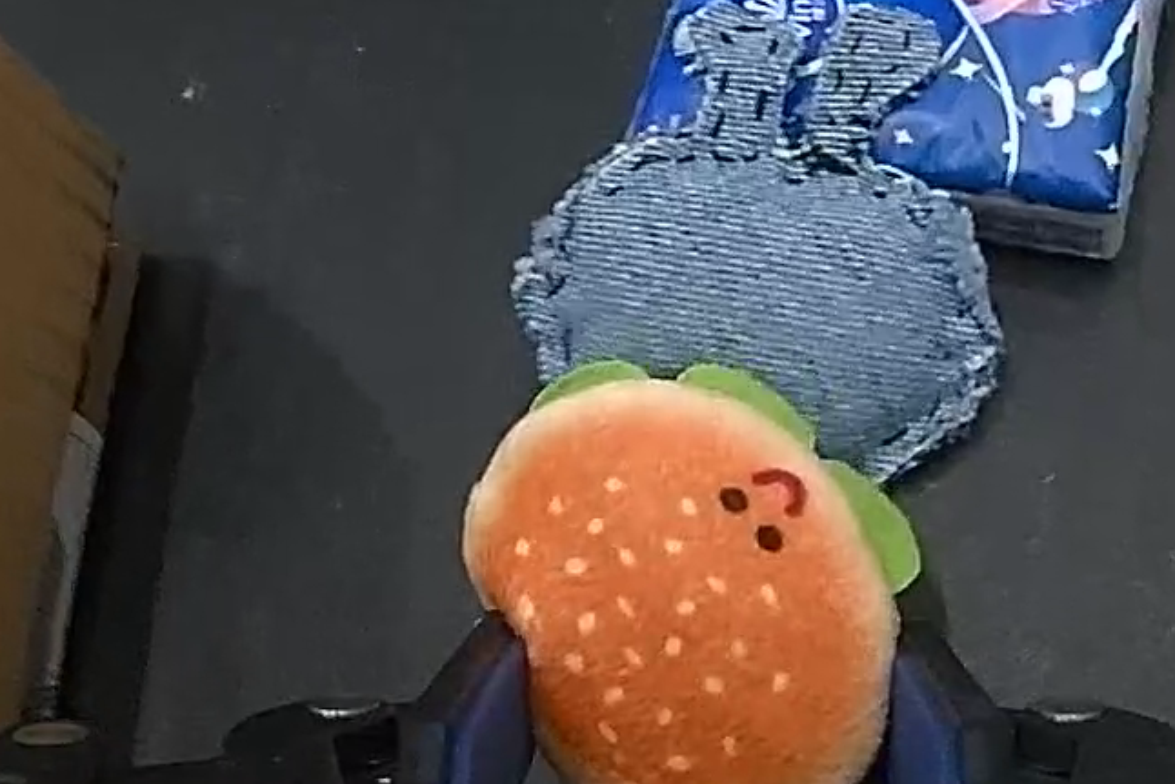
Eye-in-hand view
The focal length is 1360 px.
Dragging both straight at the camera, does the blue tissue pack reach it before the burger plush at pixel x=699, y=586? no
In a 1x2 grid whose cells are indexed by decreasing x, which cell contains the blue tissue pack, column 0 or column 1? column 0
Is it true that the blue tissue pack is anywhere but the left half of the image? yes
